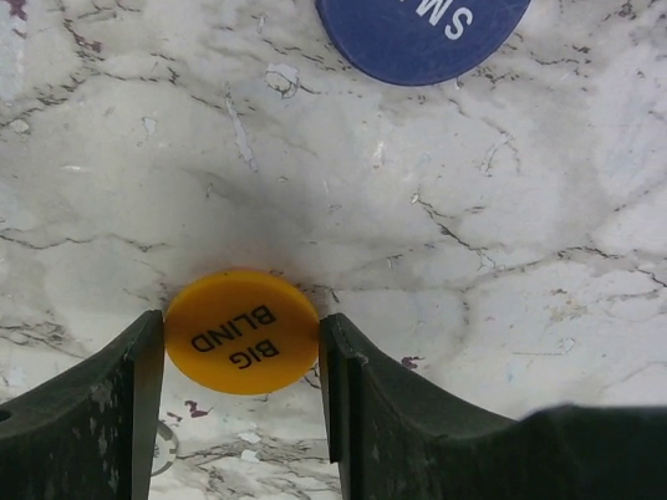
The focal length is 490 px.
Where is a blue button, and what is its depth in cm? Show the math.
Position in the image: (413, 21)
Endpoints: (322, 22), (518, 22)
Size in the image = 518 - 322 = 196 px
Physical size ≈ 4.3 cm
Distance from the camera = focal length · physical size / size in the image = 490 · 4.3 / 196 = 10.8 cm
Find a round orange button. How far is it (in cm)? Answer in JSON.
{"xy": [239, 326], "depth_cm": 14.6}
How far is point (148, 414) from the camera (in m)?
0.106
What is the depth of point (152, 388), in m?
0.109
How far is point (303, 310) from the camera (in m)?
0.144
